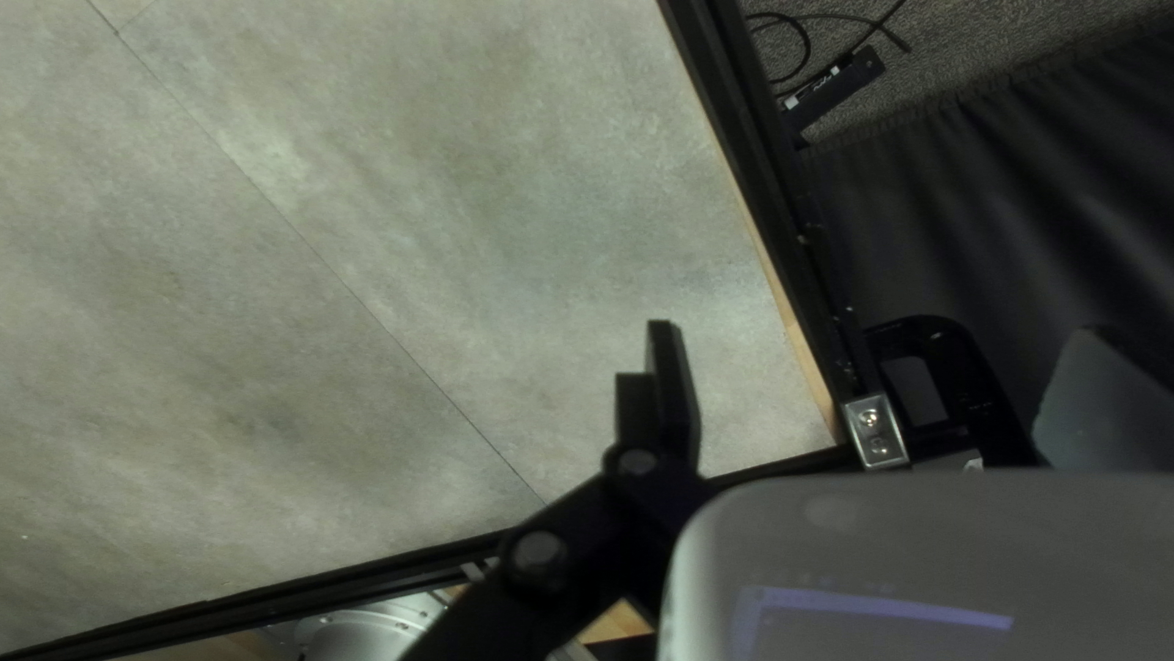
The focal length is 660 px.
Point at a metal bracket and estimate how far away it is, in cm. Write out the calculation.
Position in the image: (874, 430)
Edges: (853, 441), (898, 426)
Apparent size = sqrt((898 - 853)^2 + (441 - 426)^2) = 47 px
True size ≈ 2.0 cm
Distance = focal length * true size / apparent size = 660 * 2.0 / 47 = 28.1 cm
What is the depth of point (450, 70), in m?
0.218
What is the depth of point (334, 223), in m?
0.262
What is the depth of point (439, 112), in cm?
22.8
